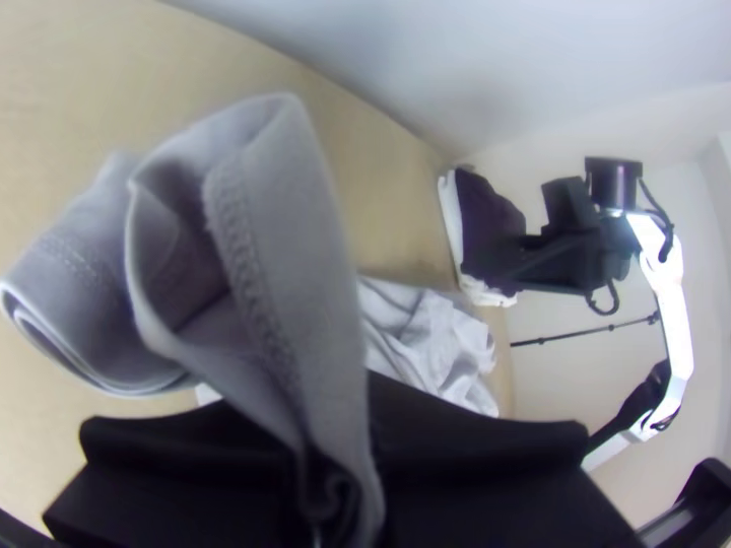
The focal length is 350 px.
(1) how far the surface at (415,51) from the surface at (242,16)
Use millimeters. No need to be exact. Answer in JSON.
Solution: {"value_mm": 337}
(2) I'm trying to tell which is farther from the camera, the surface at (517,122) or the surface at (90,43). Answer in JSON.
Solution: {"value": "surface at (517,122)"}
(3) Given the surface at (295,25) and the surface at (454,159), return the one closer to the camera. Answer in JSON.
Solution: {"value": "surface at (295,25)"}
(4) how far apart the surface at (517,122) and the surface at (295,25)
Use millimeters. No need to be exact. Answer in JSON.
Solution: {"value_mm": 735}
(5) Compute the norm of the vector from the surface at (454,159) to the surface at (90,43). Use millimeters. No need to be exact. Answer in JSON.
Solution: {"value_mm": 1171}
(6) How far does the camera sit from the surface at (242,16) (millimeters)? No need to be exact. Answer in JSON.
Solution: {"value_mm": 418}
(7) Guess how far the surface at (415,51) is from the lens. Use millimeters. No need to be exact. Answer in JSON.
Solution: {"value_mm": 585}
